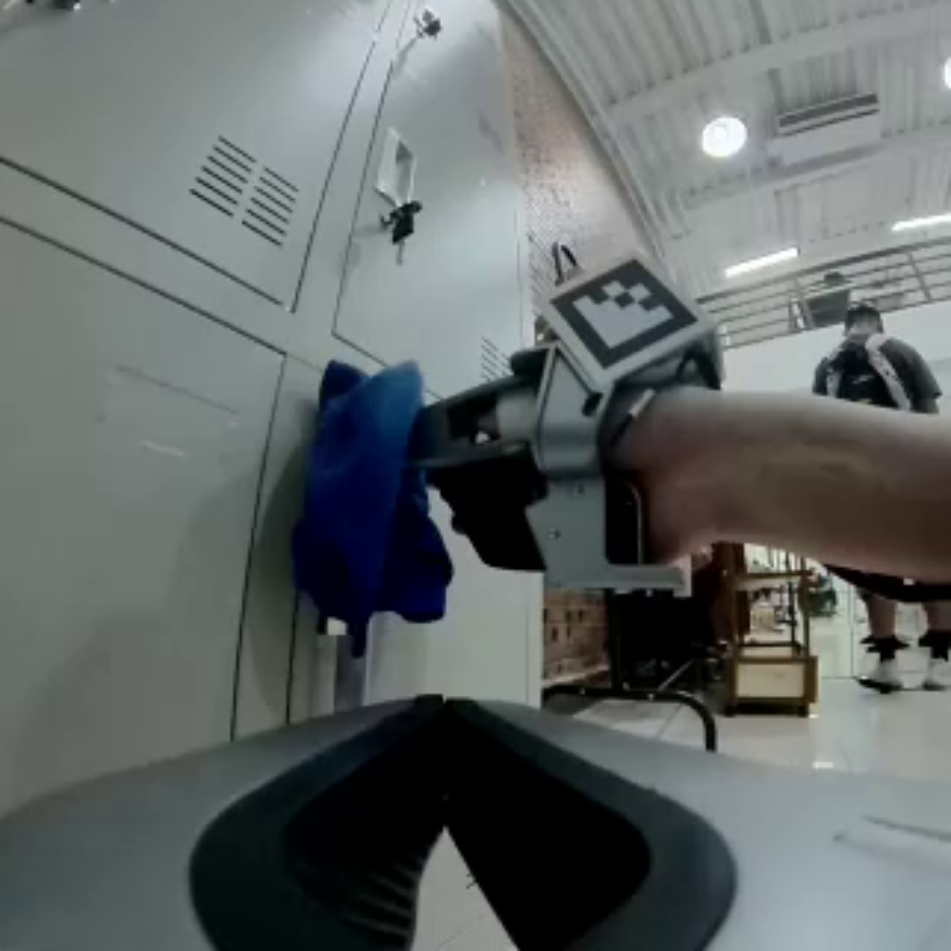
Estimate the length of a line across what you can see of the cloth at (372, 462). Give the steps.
True span ≈ 12.4 cm
Endpoints: (372, 376), (372, 615)
Span in pixels = 615 − 376 = 239 px
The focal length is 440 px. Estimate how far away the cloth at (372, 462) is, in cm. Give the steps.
Distance from the camera = focal length × true span / span in pixels = 440 × 12.4 / 239 = 22.8 cm
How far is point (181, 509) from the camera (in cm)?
19.2
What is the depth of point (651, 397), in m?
0.181
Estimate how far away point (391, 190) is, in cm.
35.9
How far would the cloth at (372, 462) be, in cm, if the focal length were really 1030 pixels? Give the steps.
Distance from the camera = focal length × true span / span in pixels = 1030 × 12.4 / 239 = 53.4 cm
